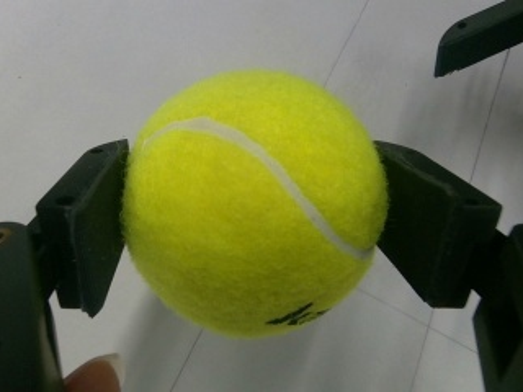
Measure the width of the tennis ball from the image.
6.8 cm
What's the distance to the tennis ball from the camera position?
7.6 cm
